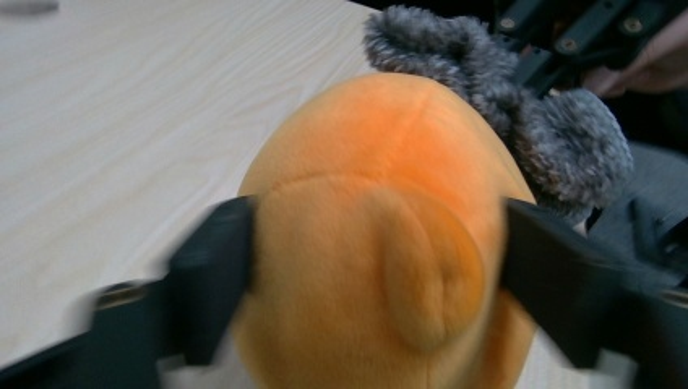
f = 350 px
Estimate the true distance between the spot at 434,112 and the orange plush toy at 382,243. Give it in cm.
4 cm
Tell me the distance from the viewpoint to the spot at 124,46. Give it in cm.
31 cm
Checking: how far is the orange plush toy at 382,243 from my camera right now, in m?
0.08 m
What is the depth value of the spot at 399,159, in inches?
3 in
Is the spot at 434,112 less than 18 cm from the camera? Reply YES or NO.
YES
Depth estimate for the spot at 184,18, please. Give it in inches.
14 in
